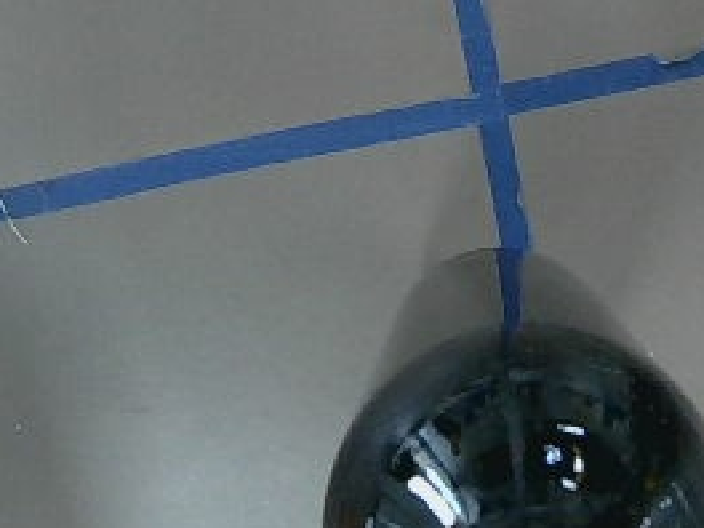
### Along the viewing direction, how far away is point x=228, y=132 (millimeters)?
About 390 mm

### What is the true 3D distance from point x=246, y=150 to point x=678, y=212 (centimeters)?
About 13.8 cm

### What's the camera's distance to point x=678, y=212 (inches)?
About 15.1 in

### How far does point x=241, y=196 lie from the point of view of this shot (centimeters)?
About 39.2 cm

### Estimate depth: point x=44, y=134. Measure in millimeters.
About 393 mm

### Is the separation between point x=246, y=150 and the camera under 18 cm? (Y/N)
N

